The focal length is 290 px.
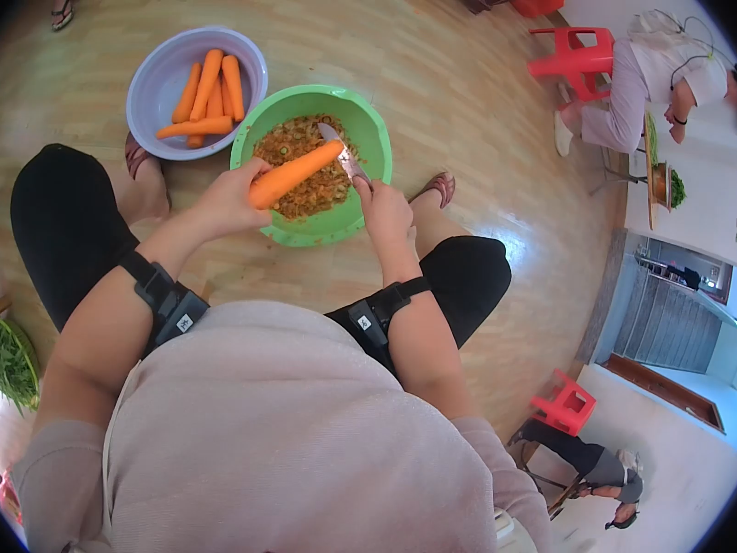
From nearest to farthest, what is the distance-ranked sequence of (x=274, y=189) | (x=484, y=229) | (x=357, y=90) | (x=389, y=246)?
(x=274, y=189)
(x=389, y=246)
(x=357, y=90)
(x=484, y=229)

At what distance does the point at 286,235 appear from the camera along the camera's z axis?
0.534m

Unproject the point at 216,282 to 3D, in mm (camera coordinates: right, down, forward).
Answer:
(-359, 15, 604)

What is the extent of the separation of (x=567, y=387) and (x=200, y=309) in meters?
2.423

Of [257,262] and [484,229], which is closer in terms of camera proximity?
[257,262]

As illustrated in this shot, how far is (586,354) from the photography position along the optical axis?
1938mm

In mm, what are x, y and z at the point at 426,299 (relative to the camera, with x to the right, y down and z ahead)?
(75, 30, 362)

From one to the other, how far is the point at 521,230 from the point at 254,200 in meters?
1.097

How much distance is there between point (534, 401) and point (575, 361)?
2.113 feet

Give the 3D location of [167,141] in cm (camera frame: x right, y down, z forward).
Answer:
(-42.2, -28.3, 43.3)

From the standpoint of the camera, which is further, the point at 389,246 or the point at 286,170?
the point at 389,246

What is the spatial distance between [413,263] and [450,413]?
20.8 centimetres

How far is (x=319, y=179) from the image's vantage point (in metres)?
0.638

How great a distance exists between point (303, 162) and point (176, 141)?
37.0 centimetres

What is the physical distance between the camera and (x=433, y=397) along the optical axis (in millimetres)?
317

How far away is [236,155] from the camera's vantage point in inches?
17.94

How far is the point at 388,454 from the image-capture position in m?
0.157

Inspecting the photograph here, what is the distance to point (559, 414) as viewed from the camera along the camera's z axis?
5.245 ft

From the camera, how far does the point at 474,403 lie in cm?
133.2

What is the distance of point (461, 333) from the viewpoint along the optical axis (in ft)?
1.308

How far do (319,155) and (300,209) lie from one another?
0.973 feet

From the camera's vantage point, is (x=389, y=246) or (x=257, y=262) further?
(x=257, y=262)

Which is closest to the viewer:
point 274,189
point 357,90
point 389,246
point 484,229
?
point 274,189
